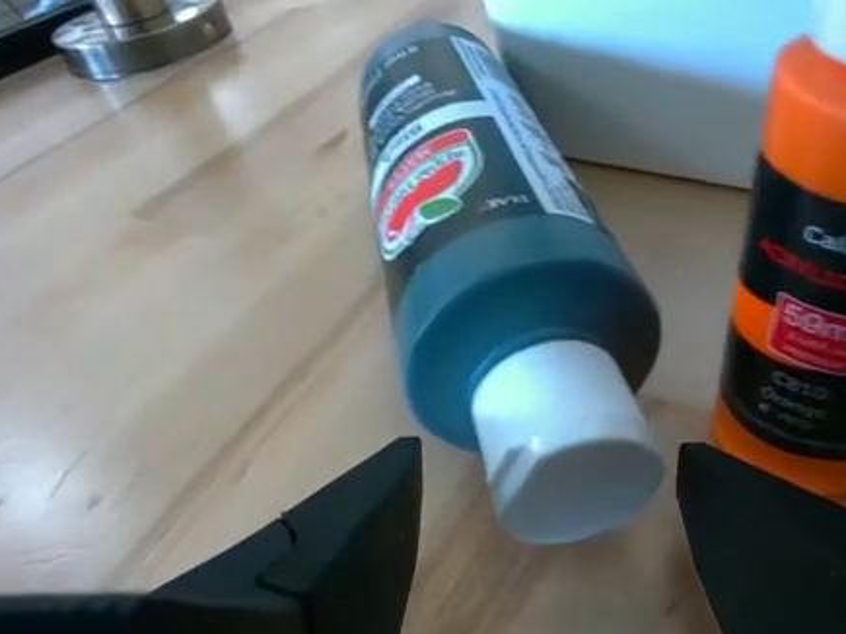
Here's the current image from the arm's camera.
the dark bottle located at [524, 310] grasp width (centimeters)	4
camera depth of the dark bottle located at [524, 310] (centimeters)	10
